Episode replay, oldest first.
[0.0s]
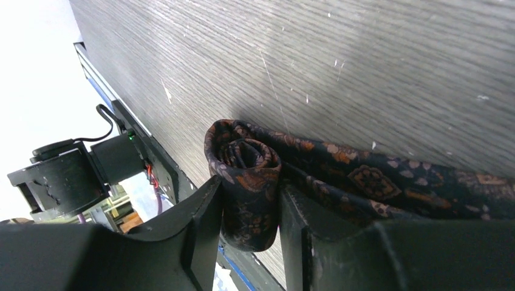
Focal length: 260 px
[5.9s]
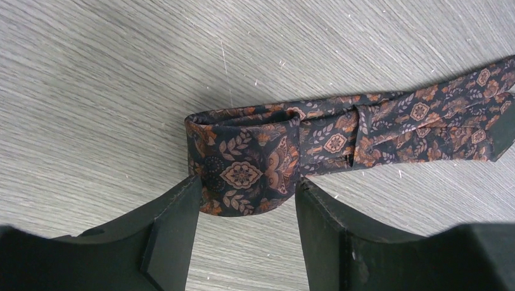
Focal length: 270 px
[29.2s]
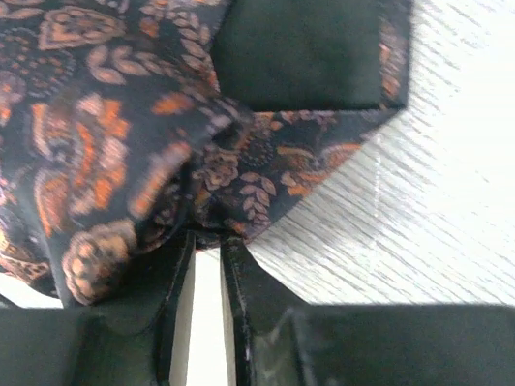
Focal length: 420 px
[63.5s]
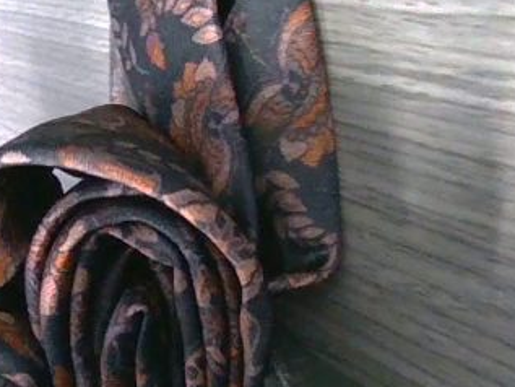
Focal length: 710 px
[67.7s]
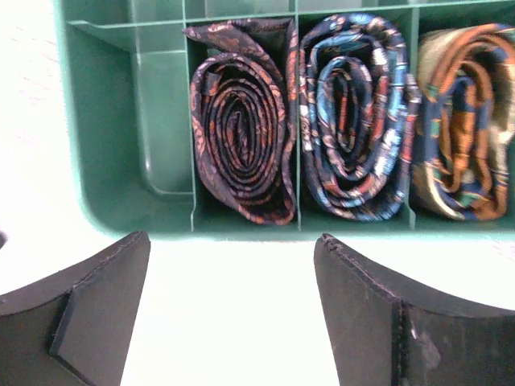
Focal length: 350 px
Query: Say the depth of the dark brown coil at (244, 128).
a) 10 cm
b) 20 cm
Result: b
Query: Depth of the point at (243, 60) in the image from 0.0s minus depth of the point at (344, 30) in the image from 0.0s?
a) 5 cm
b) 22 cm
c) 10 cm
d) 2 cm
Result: a
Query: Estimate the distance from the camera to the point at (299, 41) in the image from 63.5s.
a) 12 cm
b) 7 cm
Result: a
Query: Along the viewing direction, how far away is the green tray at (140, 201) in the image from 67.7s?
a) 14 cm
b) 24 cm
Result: b
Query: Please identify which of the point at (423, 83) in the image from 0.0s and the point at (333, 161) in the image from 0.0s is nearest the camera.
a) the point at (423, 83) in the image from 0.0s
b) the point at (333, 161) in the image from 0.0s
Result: a
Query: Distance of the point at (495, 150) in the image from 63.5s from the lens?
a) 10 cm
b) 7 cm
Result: a
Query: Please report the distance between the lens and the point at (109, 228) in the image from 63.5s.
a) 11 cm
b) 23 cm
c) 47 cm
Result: a
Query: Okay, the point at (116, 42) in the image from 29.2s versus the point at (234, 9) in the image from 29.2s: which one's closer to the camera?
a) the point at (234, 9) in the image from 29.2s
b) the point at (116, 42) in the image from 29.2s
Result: b
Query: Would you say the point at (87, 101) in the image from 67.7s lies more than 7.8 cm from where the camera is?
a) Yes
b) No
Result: a
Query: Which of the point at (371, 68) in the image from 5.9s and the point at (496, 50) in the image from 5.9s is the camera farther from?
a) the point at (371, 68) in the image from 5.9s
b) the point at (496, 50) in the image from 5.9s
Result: b
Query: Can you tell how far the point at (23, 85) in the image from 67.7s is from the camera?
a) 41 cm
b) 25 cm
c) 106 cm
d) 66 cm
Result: b
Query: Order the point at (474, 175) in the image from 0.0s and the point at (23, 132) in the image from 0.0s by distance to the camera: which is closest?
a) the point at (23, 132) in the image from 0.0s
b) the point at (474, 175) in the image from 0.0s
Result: b
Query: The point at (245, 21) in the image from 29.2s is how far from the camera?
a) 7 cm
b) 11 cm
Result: b
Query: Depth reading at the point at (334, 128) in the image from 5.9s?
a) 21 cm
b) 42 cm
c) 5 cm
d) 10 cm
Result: a
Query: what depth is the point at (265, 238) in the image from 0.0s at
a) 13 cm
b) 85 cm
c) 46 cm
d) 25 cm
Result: a
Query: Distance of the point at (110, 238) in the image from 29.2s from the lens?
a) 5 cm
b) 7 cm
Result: b
